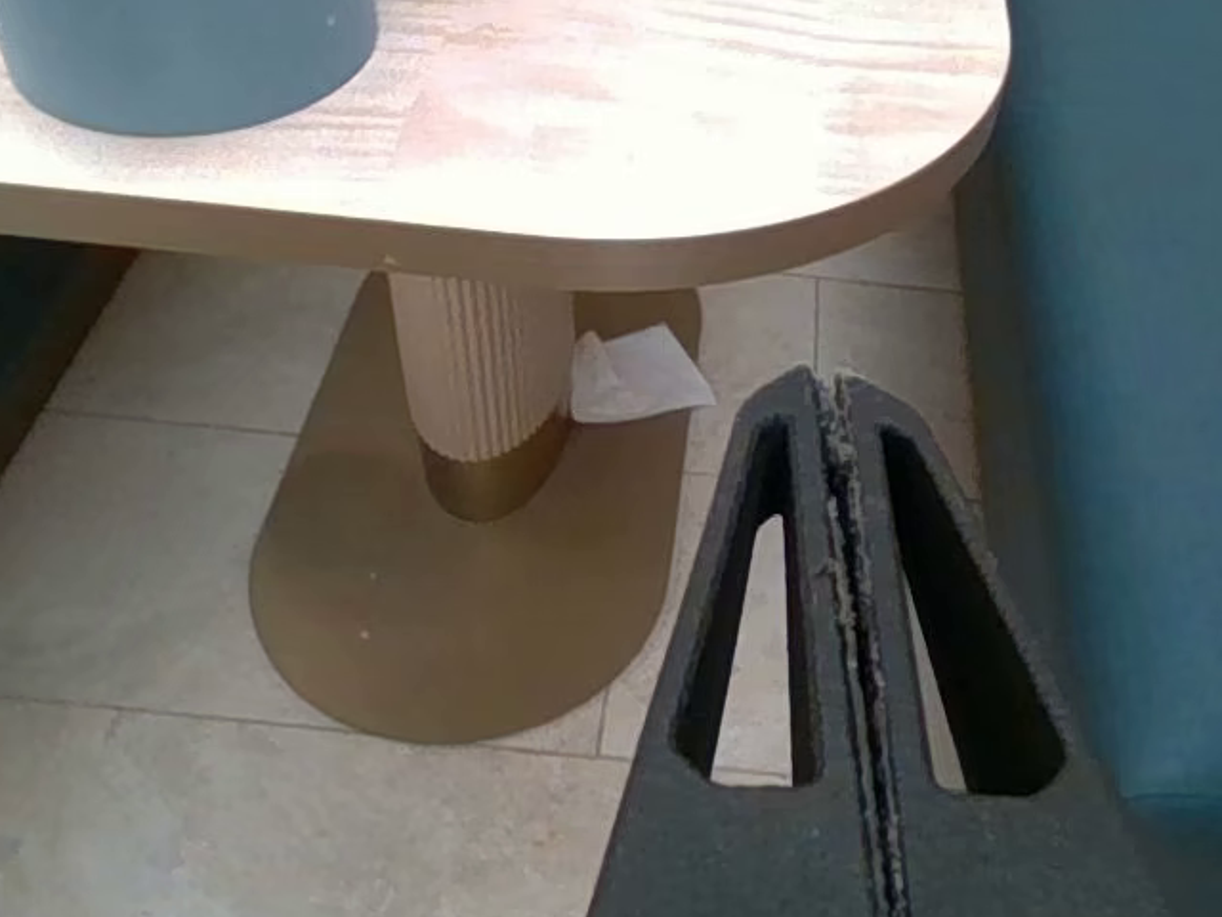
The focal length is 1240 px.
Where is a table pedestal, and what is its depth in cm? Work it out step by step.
Location: (447, 625)
Edges: (279, 487), (672, 530)
Apparent size = √((672 − 279)² + (530 − 487)²) = 395 px
True size ≈ 37.9 cm
Distance = focal length × true size / apparent size = 1240 × 37.9 / 395 = 119.0 cm
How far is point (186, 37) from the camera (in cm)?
35.8
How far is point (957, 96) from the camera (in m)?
0.419
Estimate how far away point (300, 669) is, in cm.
105.5
